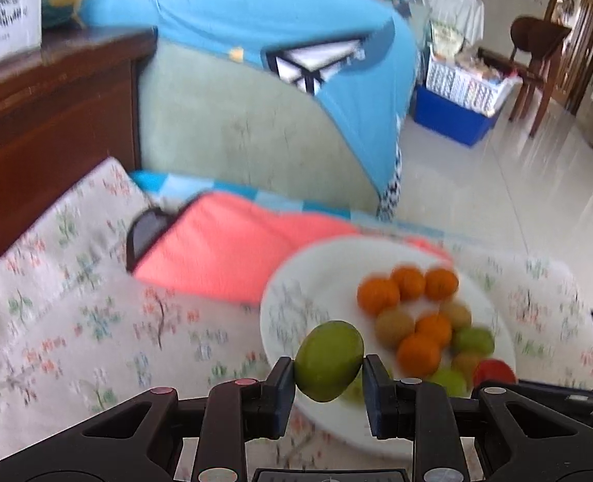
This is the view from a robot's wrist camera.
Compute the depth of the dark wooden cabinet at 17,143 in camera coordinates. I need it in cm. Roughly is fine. 25 cm
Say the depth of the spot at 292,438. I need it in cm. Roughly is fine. 21 cm
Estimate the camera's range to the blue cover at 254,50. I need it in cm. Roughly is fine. 37 cm
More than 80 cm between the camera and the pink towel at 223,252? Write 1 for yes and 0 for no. 0
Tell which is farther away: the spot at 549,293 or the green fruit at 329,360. The spot at 549,293
